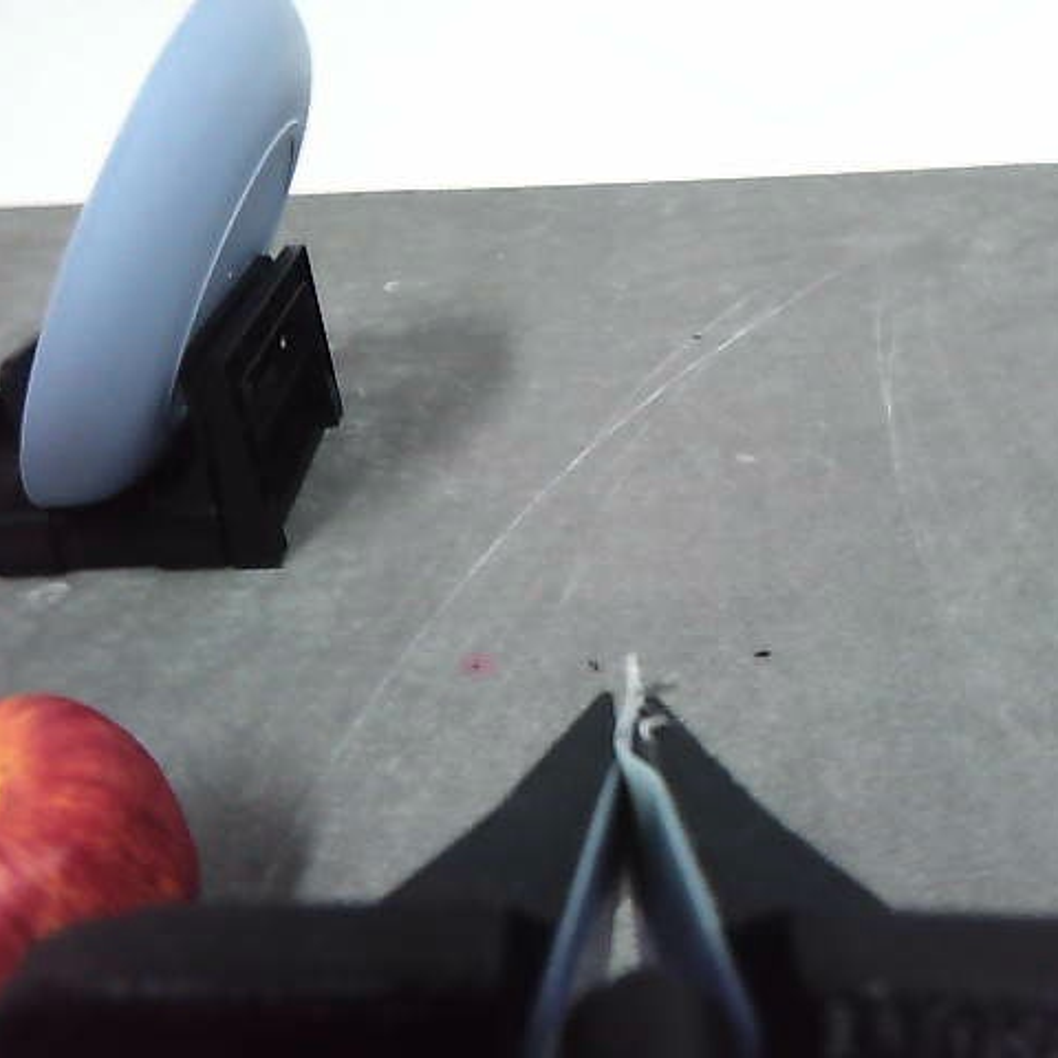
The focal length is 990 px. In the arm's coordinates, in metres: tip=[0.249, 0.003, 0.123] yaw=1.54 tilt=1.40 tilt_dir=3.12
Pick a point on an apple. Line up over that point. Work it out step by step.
Apple: at (47, 816)
Spot straight below the gripper: below the picture
Gap right in the picture ≈ -0.112 m
Gap up in the picture ≈ 0.033 m
Picture right, in the arm's axes = (cos(yaw), sin(yaw)) = (cos(1.54), sin(1.54)) = (0.031, 1.000)
Picture up, in the arm's axes = (-sin(yaw), cos(yaw)) = (-1.000, 0.031)
Move = gap right × picture right + gap up × picture up = -0.112 × (0.031, 1.000) + 0.033 × (-1.000, 0.031) = (-0.036, -0.111) m
New position = tip + move = (0.249, 0.003) + (-0.036, -0.111) = (0.213, -0.108) m
Length of the move = √((-0.036)² + (-0.111)²) = 0.117 m
Lined up before the move (within 0.02 m)? 0.117 ≥ 0.02, so no
